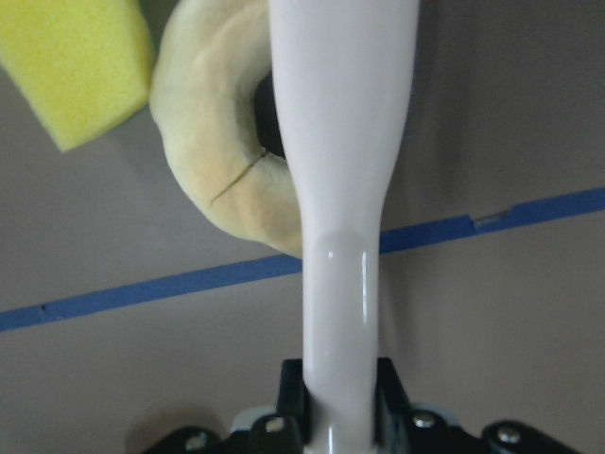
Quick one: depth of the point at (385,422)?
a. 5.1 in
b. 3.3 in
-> a.
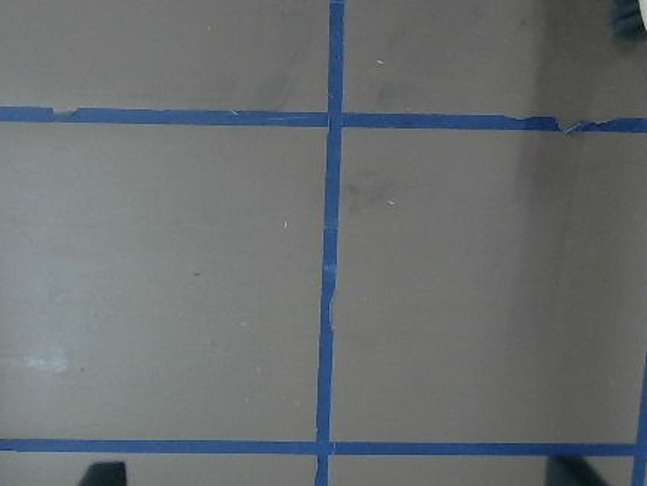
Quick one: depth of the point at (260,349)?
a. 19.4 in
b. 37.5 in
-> a.
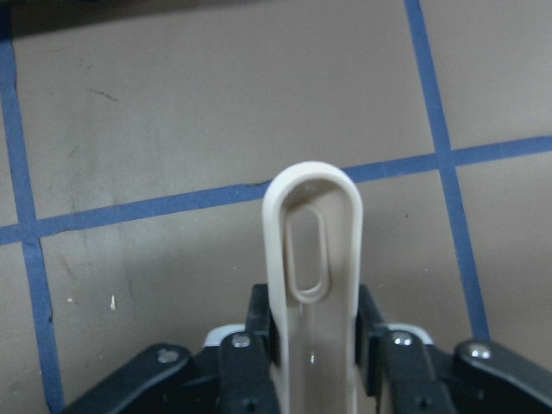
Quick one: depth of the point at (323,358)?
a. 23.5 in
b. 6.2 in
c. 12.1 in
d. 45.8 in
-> b.
